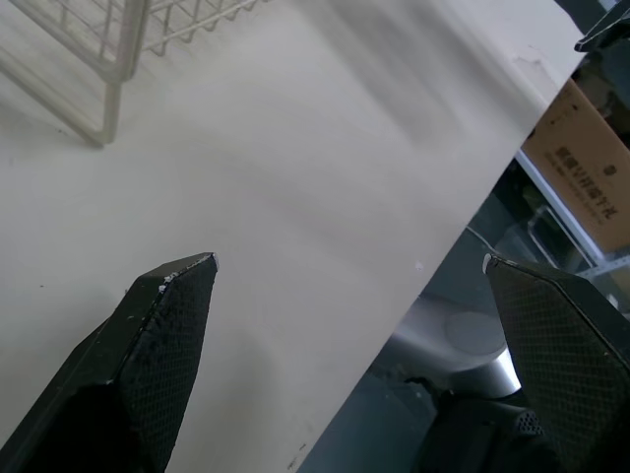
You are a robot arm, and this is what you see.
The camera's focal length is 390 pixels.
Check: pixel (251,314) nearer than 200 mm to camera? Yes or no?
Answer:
Yes
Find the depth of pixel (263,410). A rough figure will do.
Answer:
119 mm
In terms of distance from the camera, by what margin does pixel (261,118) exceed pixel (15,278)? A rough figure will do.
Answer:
72 mm
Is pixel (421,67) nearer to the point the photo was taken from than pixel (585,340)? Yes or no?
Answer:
No
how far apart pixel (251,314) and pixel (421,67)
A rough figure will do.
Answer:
225 mm
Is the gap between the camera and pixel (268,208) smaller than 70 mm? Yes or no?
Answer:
No
